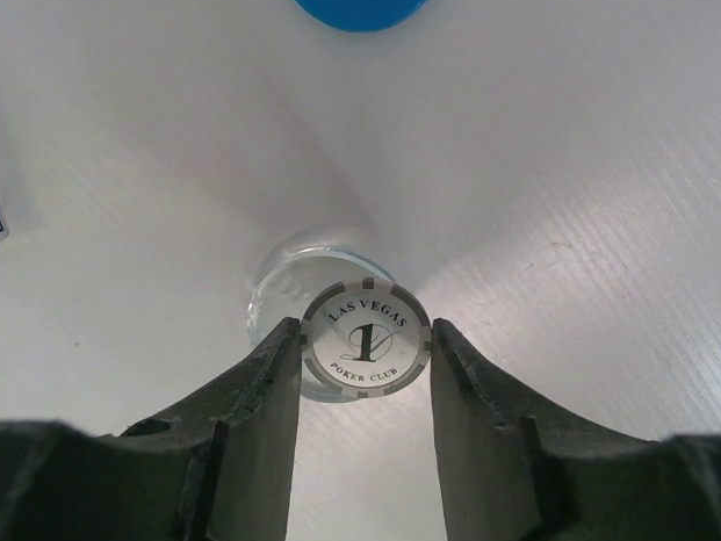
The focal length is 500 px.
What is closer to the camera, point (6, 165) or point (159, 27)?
point (159, 27)

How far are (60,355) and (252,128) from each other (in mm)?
125

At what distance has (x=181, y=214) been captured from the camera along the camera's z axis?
17.6 centimetres

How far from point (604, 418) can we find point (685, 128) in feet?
0.343

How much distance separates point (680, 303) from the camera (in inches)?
6.46

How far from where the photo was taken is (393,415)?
19.4 centimetres

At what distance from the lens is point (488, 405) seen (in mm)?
83

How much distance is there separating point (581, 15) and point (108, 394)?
0.218 m

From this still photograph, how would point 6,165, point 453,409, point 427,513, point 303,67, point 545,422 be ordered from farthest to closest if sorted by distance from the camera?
point 427,513 → point 6,165 → point 303,67 → point 453,409 → point 545,422

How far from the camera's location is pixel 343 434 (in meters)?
0.200

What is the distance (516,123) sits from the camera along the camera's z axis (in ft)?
0.497

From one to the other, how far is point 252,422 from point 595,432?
0.050 m

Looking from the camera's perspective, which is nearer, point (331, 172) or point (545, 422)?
point (545, 422)

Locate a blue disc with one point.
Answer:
[359,6]

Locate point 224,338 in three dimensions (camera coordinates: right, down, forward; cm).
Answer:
(-5.1, 2.6, 19.1)

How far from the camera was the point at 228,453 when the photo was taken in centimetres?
6.1

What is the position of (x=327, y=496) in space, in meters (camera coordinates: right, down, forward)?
(-0.014, 0.096, 0.212)

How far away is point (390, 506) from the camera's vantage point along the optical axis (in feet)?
0.690
